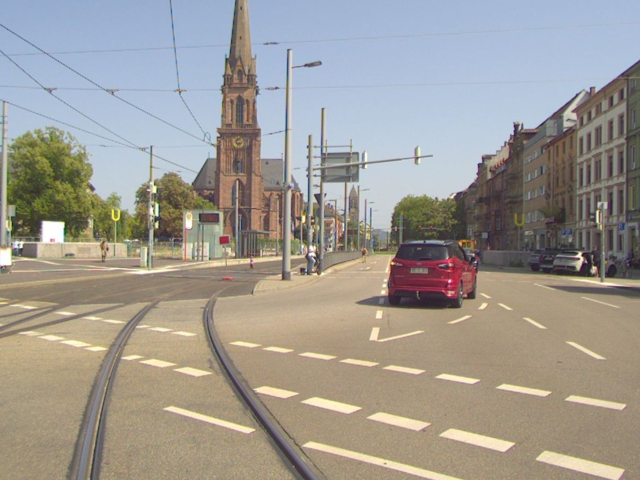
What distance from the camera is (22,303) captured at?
11.5 m

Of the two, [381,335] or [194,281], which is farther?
[194,281]

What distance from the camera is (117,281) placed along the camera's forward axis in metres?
18.2

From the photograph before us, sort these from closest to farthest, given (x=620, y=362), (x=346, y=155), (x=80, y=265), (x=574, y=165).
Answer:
(x=620, y=362)
(x=80, y=265)
(x=346, y=155)
(x=574, y=165)

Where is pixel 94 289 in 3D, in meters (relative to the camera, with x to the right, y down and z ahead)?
(-6.34, 1.33, 15.39)

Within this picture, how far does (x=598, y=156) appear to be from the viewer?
198ft

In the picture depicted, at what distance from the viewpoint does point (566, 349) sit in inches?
316

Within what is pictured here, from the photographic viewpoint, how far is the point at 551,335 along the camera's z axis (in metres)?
9.16

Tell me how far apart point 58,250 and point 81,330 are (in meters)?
44.7

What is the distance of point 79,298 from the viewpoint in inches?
513

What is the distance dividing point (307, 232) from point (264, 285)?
1242cm

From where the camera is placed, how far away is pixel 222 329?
29.6ft

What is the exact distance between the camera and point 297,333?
8667 mm

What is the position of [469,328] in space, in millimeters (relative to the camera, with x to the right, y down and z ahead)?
(2412, 1384, 9678)

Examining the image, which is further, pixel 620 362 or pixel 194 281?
pixel 194 281

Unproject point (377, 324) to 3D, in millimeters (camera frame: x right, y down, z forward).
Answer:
(941, 1376, 9828)

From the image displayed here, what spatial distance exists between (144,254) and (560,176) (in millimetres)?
56317

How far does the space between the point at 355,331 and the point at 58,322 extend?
4953 mm

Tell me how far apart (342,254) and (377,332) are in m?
39.9

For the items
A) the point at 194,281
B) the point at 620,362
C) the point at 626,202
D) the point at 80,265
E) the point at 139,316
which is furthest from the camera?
the point at 626,202

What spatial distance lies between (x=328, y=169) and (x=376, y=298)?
1653cm

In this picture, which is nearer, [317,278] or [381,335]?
[381,335]

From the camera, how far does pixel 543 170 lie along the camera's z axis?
81.1 metres
